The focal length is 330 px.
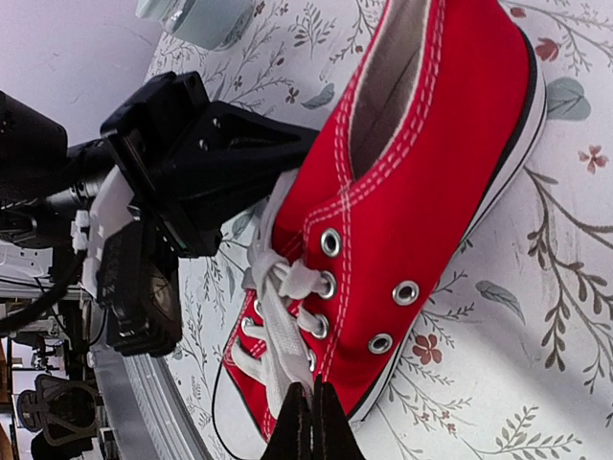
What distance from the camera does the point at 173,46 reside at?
0.435m

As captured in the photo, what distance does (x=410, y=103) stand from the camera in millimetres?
77

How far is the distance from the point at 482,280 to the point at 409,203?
0.186ft

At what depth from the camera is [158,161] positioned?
5.74 inches

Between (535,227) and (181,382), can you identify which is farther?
(181,382)

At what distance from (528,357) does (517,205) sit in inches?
2.28

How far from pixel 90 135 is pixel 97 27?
239 millimetres

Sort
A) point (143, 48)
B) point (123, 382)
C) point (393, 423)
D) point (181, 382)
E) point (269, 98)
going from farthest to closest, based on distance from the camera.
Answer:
1. point (143, 48)
2. point (123, 382)
3. point (181, 382)
4. point (269, 98)
5. point (393, 423)

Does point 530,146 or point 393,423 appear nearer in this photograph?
point 530,146

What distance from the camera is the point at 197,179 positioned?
0.149m

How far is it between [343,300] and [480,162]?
0.195ft

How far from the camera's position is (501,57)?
0.072m

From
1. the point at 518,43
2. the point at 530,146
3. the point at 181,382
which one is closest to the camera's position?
the point at 518,43

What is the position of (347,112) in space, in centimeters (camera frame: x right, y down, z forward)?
(1.2, -3.6, 9.7)

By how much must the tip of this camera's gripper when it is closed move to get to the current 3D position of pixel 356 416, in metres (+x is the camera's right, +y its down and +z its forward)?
(0.019, 0.027, 0.028)

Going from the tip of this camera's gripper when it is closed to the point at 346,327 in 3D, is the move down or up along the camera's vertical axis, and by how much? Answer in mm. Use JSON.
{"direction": "up", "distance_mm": 20}

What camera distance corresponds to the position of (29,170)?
5.34 inches

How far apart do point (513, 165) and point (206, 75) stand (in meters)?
0.318

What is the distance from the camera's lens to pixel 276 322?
112 mm

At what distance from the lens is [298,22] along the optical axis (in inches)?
8.31

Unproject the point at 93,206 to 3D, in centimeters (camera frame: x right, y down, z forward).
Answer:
(-9.9, -1.0, 12.9)

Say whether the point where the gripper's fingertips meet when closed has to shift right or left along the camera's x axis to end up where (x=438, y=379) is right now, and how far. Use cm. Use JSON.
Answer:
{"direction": "right", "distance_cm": 5.4}

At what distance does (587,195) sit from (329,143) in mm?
96

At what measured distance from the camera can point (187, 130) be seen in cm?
16.1

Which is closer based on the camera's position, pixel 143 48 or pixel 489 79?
pixel 489 79

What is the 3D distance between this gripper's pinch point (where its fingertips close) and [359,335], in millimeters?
24

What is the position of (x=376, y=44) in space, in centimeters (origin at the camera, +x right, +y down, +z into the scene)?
(2.1, -5.5, 8.6)
